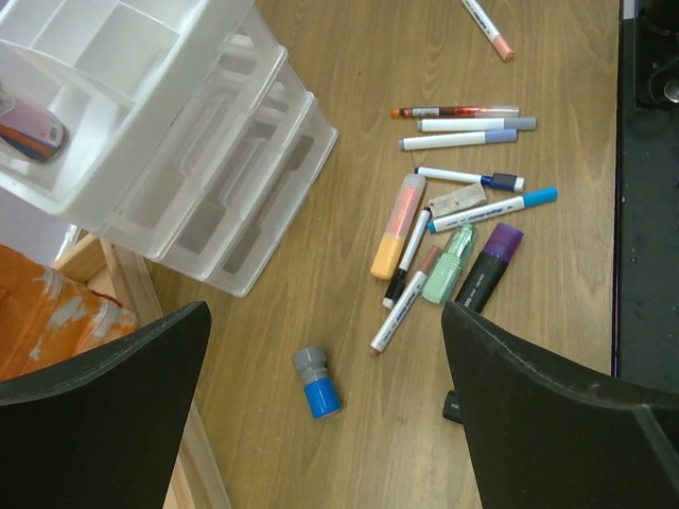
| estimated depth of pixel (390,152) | 47.7cm. |
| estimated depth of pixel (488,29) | 47.3cm. |
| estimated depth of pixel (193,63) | 31.8cm. |
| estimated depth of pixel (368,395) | 39.5cm. |
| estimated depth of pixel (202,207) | 38.0cm. |
